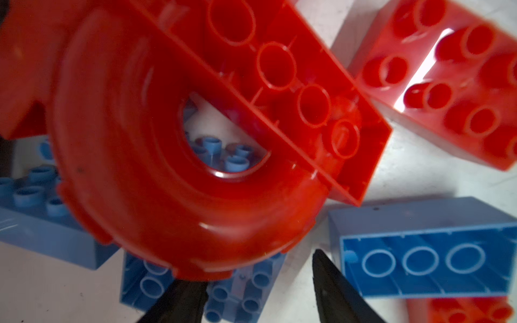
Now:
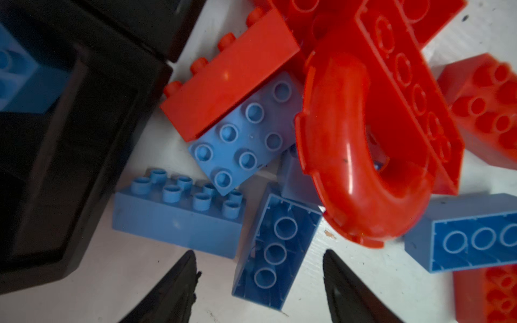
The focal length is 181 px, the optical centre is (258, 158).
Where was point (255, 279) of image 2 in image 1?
[142, 288]
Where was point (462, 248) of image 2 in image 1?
[389, 271]
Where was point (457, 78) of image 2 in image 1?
[376, 26]
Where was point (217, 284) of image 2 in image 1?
hidden
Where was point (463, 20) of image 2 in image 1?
out of view
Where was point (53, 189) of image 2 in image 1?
out of view
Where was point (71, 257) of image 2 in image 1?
out of view
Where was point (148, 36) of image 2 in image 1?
out of view
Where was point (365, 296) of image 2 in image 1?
on the gripper
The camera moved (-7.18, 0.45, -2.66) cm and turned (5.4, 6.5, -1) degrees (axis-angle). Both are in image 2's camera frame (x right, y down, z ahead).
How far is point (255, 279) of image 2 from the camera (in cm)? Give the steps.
Match in image 1: (142, 288)
Lens distortion: small, but non-square pixels can throw off triangulation
Depth ≈ 10.8 cm
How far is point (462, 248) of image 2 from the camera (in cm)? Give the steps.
Match in image 1: (389, 271)
Lens distortion: small, but non-square pixels can throw off triangulation
Depth ≈ 10.3 cm
